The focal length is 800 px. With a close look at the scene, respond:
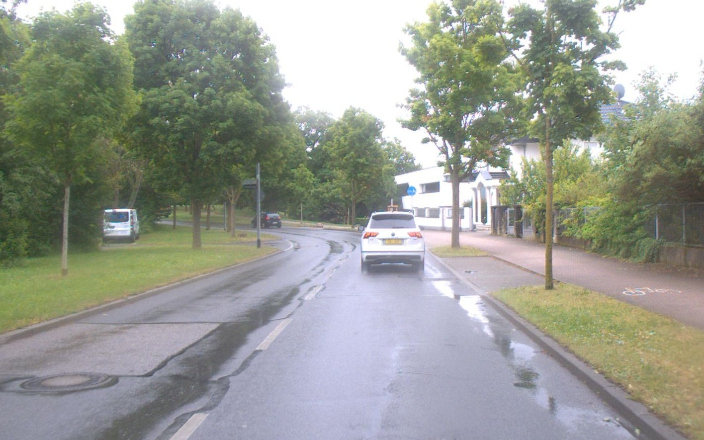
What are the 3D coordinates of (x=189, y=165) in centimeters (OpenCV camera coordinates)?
(-656, -210, 3295)

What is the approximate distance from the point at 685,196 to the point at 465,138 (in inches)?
519

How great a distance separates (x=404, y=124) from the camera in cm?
3404

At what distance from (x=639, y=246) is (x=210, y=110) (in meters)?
17.6

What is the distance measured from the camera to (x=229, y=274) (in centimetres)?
2424

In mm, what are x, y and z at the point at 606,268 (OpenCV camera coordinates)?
(6818, 1233, 21096)

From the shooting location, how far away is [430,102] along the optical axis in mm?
32256

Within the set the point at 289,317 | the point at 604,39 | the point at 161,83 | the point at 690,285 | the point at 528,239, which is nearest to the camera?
the point at 289,317

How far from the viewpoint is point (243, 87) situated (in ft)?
115

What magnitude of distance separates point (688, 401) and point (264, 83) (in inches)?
1151

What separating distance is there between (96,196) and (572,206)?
19.8 m

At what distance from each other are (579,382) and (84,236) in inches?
1157

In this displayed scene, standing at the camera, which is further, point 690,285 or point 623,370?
point 690,285

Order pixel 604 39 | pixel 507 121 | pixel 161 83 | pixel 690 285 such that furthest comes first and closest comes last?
pixel 161 83 > pixel 507 121 > pixel 690 285 > pixel 604 39

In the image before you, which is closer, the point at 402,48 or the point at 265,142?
the point at 402,48

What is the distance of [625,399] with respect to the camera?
6.60 meters

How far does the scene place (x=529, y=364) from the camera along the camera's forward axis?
8.83 metres

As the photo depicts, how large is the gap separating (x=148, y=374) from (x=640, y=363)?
194 inches

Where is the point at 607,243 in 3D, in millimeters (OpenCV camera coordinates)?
(8348, 749, 25780)

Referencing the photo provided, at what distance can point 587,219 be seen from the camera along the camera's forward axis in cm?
2871

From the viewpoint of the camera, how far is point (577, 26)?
44.8 ft

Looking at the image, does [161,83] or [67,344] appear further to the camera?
[161,83]

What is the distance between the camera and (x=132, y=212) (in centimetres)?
5112
